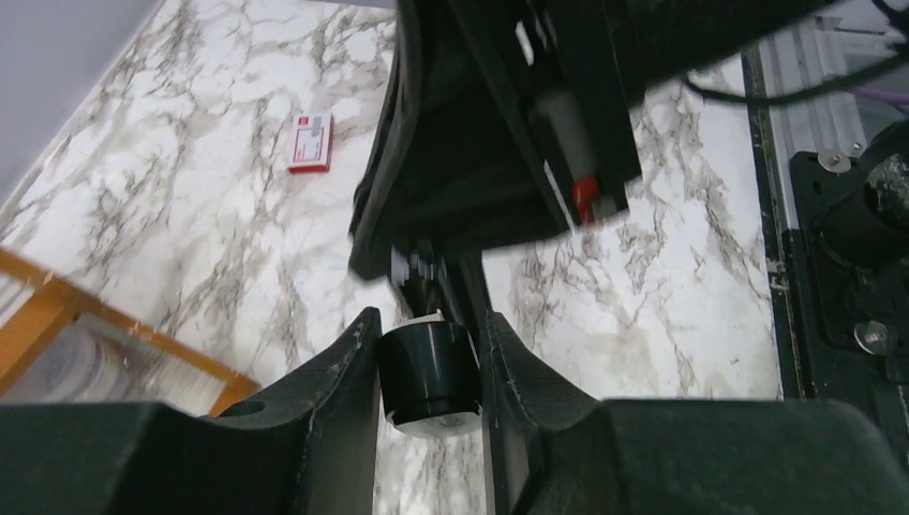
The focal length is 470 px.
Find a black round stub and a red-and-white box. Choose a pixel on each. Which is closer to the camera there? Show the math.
Black round stub: at (429, 370), depth ≈ 12.5 cm
Red-and-white box: at (311, 145), depth ≈ 46.0 cm
Depths: 12.5 < 46.0
Answer: black round stub
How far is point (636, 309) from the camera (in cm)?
39.0
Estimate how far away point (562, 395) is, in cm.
8.2
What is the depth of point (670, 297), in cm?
39.4
